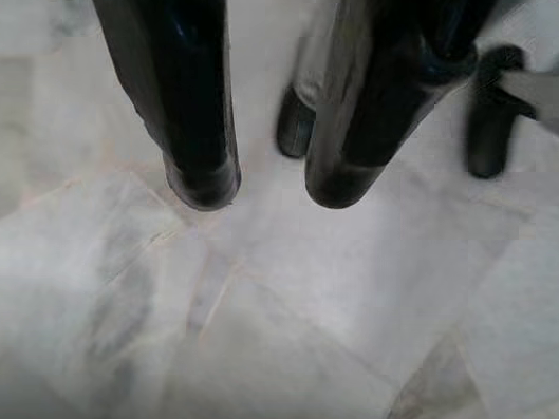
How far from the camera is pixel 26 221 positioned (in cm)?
60.5

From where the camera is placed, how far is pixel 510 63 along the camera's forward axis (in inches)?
23.50

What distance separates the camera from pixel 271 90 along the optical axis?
0.622 m

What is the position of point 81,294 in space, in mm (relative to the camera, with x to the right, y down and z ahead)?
(-294, 127, 611)

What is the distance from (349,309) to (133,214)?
1.156 feet

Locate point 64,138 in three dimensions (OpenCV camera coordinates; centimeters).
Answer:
(-31.5, -10.4, 60.6)

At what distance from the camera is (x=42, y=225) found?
23.89 inches

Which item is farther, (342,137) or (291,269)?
(291,269)

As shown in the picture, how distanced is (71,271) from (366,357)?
46.1cm

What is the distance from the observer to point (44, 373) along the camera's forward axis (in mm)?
611

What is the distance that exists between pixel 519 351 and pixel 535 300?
0.084 meters

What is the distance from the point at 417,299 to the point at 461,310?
0.071 metres

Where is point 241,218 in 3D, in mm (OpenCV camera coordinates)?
(-57, 15, 623)

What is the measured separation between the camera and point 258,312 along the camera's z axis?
0.625m

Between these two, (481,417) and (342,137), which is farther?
(481,417)

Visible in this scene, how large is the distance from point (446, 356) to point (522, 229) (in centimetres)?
22.7

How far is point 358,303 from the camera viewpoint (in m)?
0.634

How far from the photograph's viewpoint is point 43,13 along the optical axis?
0.600 metres

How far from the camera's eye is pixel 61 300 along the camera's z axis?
2.000 ft

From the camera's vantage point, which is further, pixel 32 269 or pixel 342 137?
pixel 32 269

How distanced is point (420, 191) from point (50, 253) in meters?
0.559
